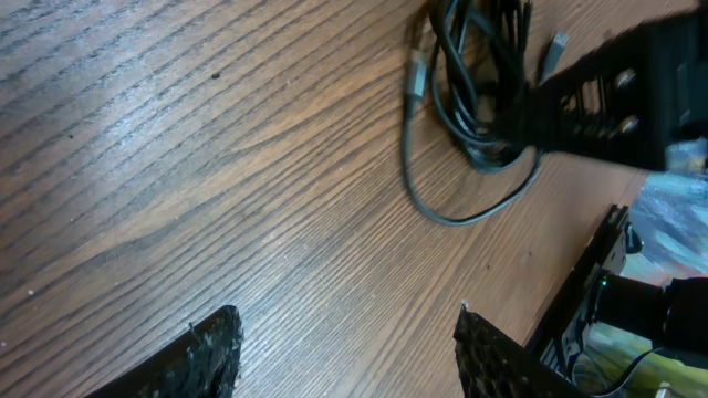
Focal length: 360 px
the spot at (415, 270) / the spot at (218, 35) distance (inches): 7.7
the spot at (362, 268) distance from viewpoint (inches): 9.2
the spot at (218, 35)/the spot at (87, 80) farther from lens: spot at (218, 35)
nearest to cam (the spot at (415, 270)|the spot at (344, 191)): spot at (344, 191)
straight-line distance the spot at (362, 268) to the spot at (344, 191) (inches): 2.1
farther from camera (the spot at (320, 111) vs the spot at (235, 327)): spot at (320, 111)
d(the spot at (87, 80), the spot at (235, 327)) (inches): 4.4
